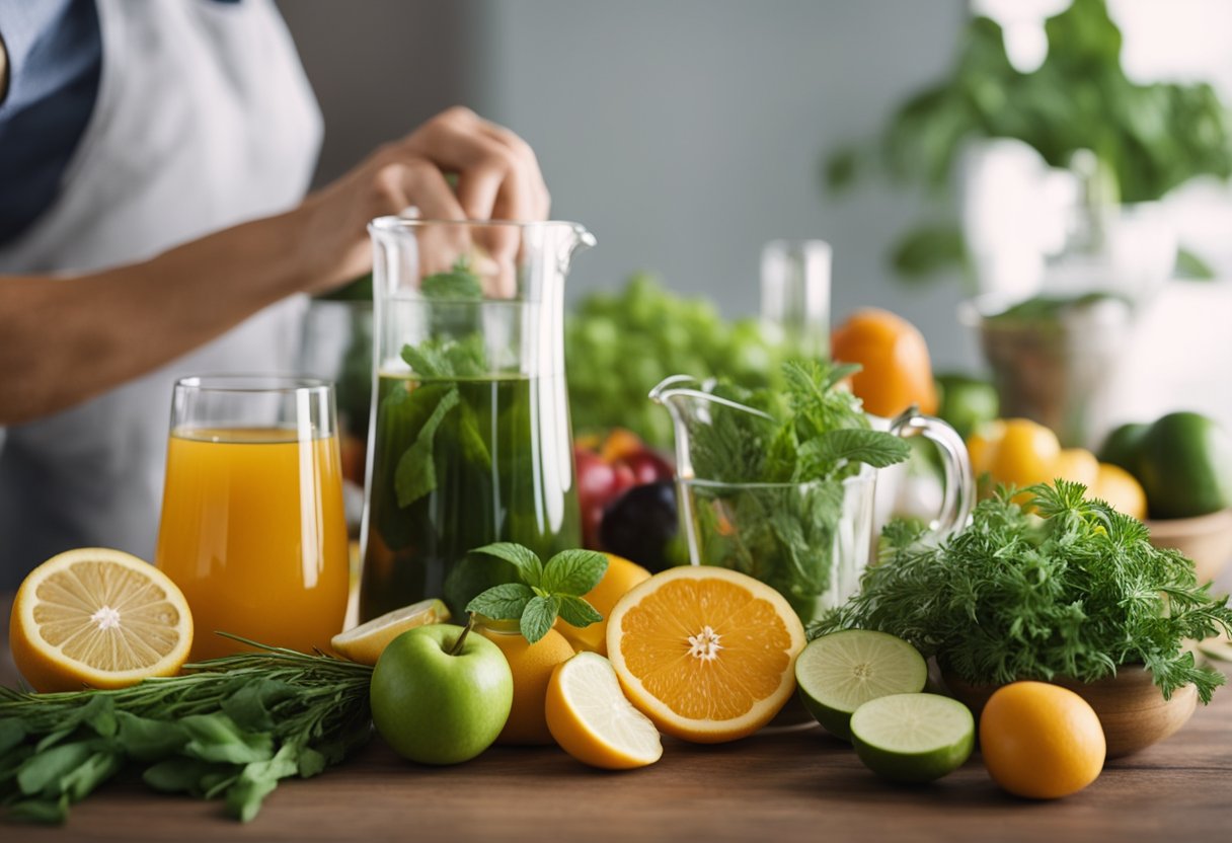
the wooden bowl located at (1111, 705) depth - 77.0cm
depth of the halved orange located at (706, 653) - 80.6cm
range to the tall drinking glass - 84.4cm
